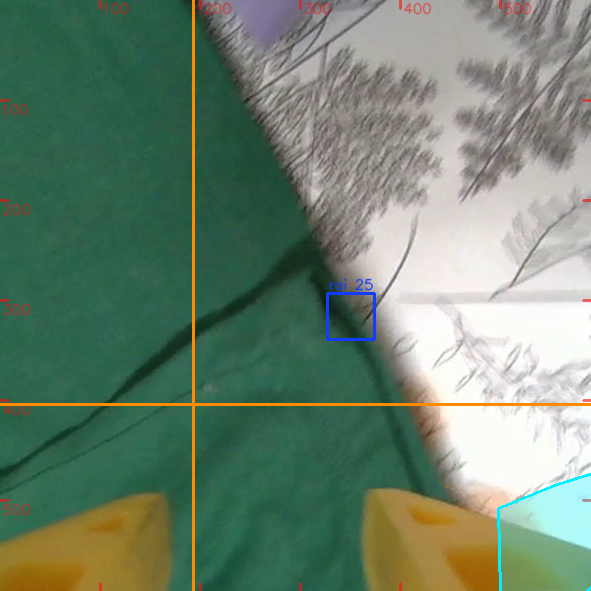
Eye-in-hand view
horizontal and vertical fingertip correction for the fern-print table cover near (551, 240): Right 0.072 meters, up 0.024 meters.
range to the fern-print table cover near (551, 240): 0.143 meters.
